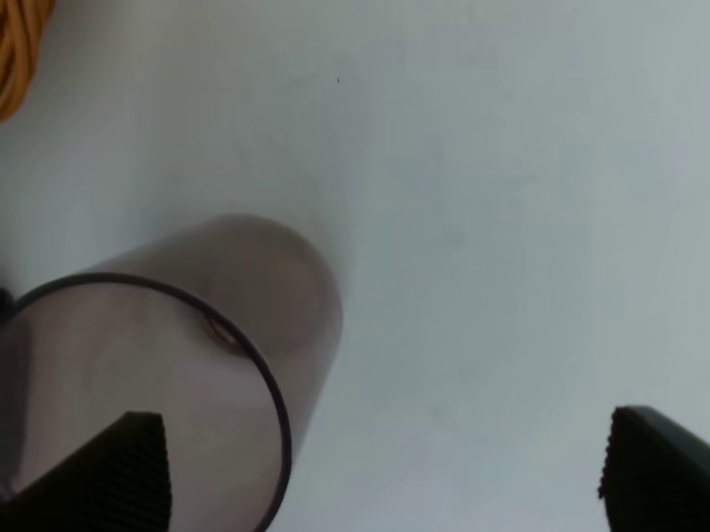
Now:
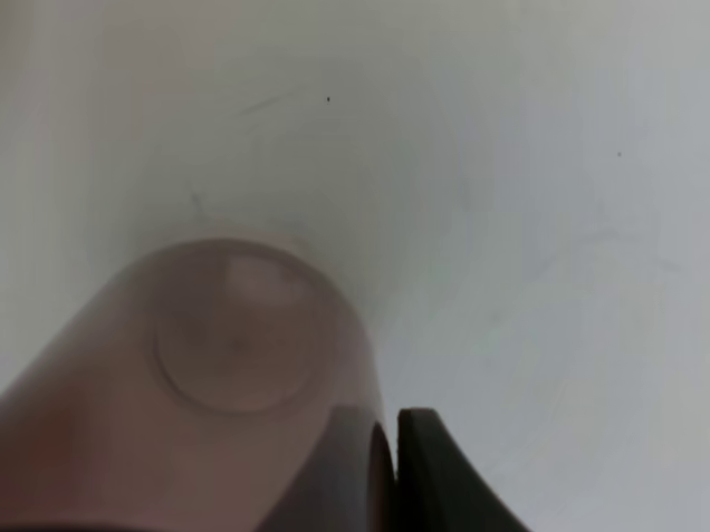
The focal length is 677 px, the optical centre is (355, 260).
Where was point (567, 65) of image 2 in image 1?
[526, 49]
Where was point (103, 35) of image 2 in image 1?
[192, 28]
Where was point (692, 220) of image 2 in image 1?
[618, 162]
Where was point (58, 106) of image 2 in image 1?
[155, 81]
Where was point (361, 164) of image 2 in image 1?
[378, 123]
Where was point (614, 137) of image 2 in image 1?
[560, 101]
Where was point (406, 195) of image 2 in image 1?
[412, 146]
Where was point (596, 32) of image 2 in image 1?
[546, 26]
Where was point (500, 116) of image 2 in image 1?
[480, 86]
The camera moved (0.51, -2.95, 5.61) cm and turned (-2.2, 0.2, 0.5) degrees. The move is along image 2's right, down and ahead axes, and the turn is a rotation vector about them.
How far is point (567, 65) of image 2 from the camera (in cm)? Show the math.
Match in image 1: (526, 49)
Lens distortion: small
Without the rotation = (526, 49) rotated by (2.2, -0.2, -0.5) degrees = (524, 19)
Shift in y = 19 - 65 = -46 px
Pixels from centre = 19 - 260 = -241 px
Depth = (focal length * move down - pixels from centre * move ahead) / shift = (677 * (-2.95) - (-241) * 5.61) / (-46) = (-1997.15 - (-1352.01)) / (-46) = -645.14 / (-46) = 14.0 cm
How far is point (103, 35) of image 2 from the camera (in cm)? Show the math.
Match in image 1: (192, 28)
Lens distortion: small
Without the rotation = (192, 28) rotated by (2.2, -0.2, -0.5) degrees = (185, 0)
Shift in x = 185 - 103 = 82 px
Pixels from centre = 185 - 355 = -170 px
Depth = (focal length * move right - pixels from centre * move ahead) / shift = (677 * 0.51 - (-170) * 5.61) / 82 = (345.27 - (-953.7)) / 82 = 1298.97 / 82 = 15.8 cm
